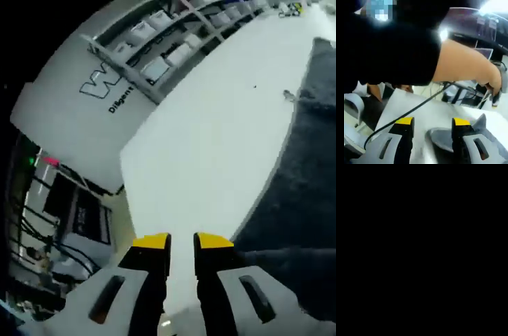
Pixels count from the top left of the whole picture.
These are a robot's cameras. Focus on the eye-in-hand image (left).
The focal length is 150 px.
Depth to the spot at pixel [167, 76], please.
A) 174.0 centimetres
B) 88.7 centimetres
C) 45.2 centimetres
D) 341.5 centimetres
A
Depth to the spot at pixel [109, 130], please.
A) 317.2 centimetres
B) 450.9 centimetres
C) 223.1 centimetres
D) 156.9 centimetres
C
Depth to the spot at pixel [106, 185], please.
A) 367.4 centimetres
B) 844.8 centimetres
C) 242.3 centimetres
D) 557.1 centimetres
C
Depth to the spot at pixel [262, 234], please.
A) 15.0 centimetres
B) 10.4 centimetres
A
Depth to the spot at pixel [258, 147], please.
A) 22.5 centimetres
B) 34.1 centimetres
A
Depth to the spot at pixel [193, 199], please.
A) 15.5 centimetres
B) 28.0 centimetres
B
